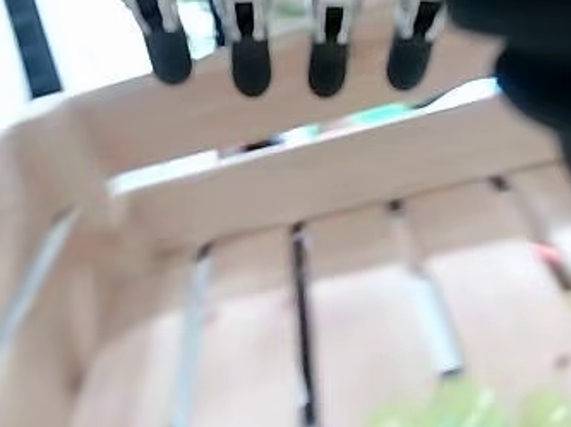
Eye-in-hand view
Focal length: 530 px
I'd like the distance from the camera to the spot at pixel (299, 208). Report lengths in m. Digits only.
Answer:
0.344
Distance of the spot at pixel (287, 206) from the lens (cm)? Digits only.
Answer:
34.4
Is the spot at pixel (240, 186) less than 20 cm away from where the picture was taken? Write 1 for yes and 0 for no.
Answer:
0
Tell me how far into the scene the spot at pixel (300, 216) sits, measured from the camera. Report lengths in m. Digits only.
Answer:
0.345
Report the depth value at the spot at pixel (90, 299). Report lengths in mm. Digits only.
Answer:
332
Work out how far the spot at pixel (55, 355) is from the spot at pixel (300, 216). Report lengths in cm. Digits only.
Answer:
16.0
